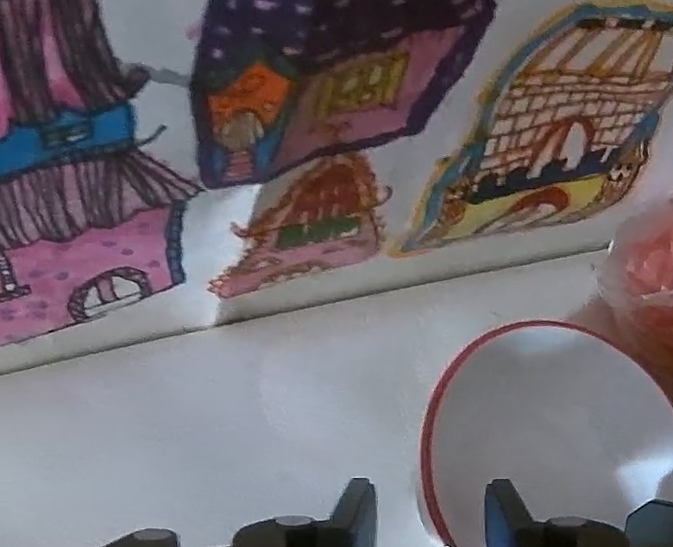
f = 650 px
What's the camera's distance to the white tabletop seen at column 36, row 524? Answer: 15.0 cm
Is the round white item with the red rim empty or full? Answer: It looks empty.
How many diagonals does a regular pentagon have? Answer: A regular pentagon has five diagonals.
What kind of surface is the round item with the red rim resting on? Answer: It is resting on a plain white surface.
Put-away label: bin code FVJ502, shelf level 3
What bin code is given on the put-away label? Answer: FVJ502
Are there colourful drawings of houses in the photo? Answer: Yes, there are several colourful drawings of houses.
